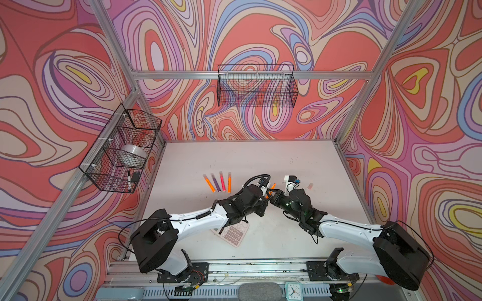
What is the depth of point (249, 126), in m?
1.20
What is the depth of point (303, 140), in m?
1.28
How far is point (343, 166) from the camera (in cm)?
111.6
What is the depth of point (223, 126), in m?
1.20
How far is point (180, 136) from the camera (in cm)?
124.2
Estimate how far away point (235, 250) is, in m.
0.81
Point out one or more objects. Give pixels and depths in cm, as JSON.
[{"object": "purple pen", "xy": [212, 175], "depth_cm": 105.5}]
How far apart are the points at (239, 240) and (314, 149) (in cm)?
79.3
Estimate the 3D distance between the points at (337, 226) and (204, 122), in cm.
92.0
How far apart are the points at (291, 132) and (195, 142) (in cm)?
66.4
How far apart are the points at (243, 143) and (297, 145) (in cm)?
36.6
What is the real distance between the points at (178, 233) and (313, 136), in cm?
111.1
